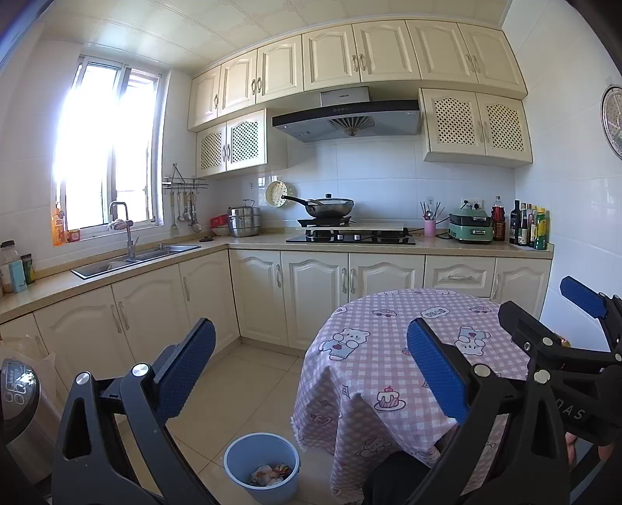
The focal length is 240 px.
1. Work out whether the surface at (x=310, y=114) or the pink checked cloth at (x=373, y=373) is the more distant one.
the surface at (x=310, y=114)
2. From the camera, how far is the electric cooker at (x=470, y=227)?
1.08 m
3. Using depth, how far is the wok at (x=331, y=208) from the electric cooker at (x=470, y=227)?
0.84 m
